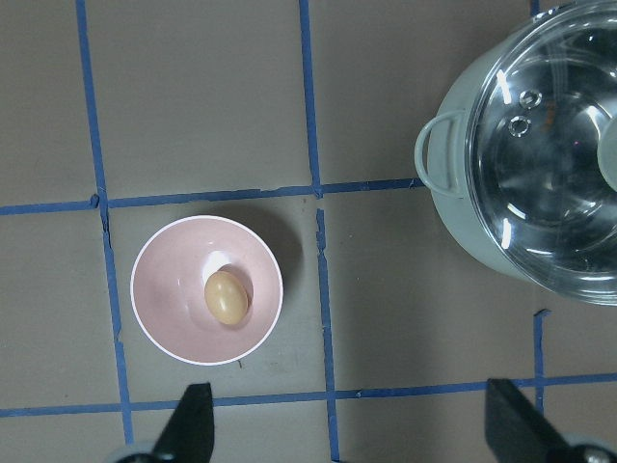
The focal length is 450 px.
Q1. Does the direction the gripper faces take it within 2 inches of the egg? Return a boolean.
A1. false

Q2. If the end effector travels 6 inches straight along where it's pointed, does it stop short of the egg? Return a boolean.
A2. true

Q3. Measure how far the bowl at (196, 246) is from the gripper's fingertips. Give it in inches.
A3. About 14.2 inches straight-line.

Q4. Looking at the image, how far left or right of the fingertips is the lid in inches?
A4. 8.3 inches to the right, approximately.

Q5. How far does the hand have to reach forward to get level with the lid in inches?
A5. Something like 11.2 inches.

